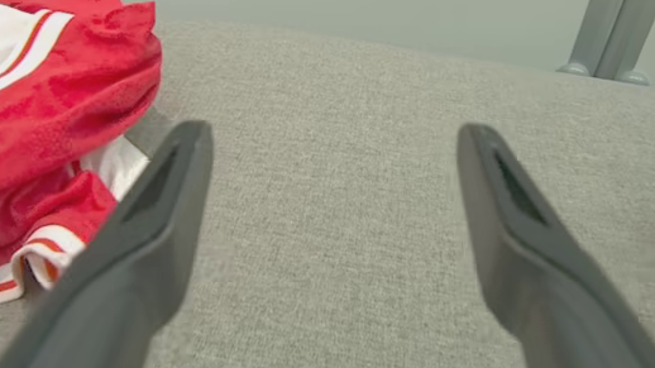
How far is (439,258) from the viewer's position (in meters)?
0.260

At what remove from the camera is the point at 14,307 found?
0.230 m

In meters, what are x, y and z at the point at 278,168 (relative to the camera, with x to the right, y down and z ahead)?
(-0.023, -0.008, 0.296)

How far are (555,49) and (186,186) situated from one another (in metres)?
0.703

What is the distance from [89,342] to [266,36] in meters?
0.376

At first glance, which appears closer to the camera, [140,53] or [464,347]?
[464,347]

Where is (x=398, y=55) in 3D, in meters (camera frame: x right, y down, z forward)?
(0.050, -0.089, 0.420)

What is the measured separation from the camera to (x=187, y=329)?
8.89 inches

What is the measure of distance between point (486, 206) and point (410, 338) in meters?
0.148

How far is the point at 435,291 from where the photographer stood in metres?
0.247

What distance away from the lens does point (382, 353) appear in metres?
0.225

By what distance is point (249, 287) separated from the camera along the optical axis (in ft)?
0.793

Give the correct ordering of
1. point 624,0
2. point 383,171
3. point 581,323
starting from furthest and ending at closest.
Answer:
point 624,0
point 383,171
point 581,323

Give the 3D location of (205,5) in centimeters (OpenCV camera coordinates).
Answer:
(-14.9, -22.0, 73.9)

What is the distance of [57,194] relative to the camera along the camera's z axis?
235mm

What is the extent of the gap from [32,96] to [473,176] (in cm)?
20.8

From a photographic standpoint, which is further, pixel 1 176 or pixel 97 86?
pixel 97 86

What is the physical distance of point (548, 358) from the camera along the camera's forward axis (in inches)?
2.97

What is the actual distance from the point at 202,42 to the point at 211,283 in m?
0.215

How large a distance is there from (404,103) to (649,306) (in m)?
0.163

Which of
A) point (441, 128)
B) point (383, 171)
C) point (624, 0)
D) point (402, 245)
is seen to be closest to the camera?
point (402, 245)

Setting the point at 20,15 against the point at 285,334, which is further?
the point at 20,15

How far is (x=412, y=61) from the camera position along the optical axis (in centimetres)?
41.0
